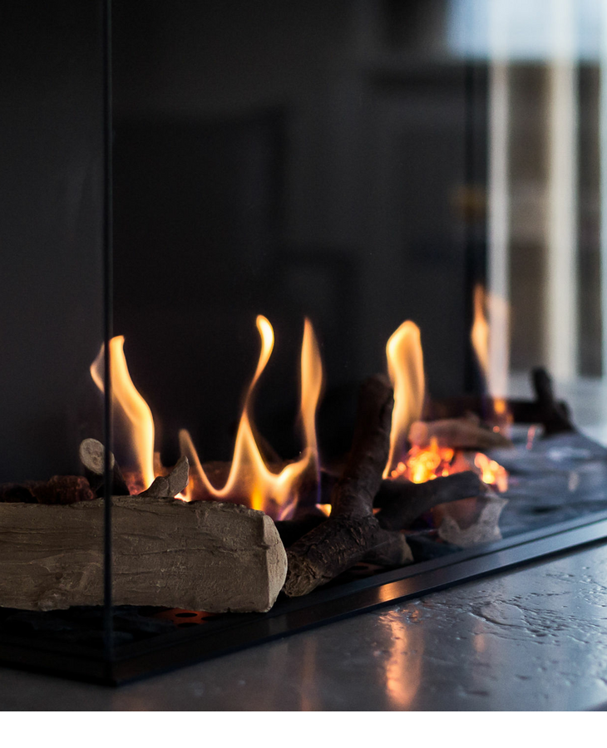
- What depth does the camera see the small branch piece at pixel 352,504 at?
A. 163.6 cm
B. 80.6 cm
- A
